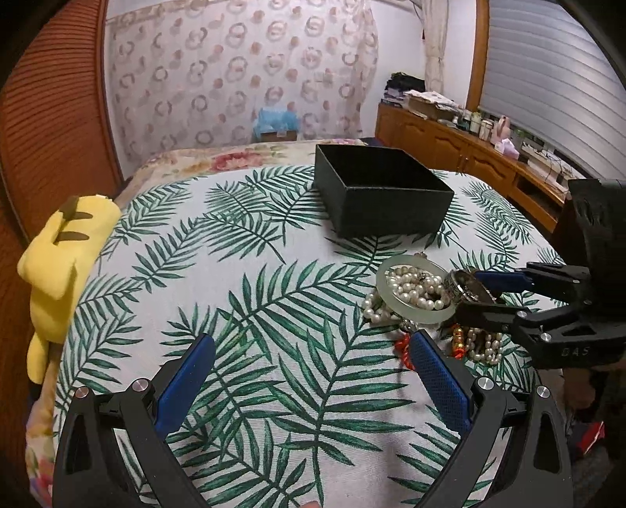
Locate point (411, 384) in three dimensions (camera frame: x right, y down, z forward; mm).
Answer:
(66, 79, 137)

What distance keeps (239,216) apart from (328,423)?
0.22 m

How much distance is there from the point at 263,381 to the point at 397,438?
91 mm

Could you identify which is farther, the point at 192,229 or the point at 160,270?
the point at 192,229

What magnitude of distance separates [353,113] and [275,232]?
2171 mm

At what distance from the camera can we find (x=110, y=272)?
18.7cm

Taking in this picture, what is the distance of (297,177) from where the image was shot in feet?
1.07

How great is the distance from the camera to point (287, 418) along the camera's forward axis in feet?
0.40

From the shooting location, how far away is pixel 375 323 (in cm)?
17.1

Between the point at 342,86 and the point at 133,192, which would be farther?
the point at 342,86

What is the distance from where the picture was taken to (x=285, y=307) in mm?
177

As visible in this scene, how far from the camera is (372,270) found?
0.21 meters

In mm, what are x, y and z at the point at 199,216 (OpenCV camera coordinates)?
(-133, -58, 256)

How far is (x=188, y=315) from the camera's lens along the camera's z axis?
0.541 feet

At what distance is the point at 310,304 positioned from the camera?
180 mm

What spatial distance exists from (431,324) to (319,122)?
7.128 feet

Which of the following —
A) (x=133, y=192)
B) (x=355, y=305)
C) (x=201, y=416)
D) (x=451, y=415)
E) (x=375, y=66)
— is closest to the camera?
(x=451, y=415)

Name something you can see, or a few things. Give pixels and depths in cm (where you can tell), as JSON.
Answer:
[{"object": "wooden sideboard", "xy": [470, 156], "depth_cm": 116.0}, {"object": "yellow plush toy", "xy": [59, 254]}]
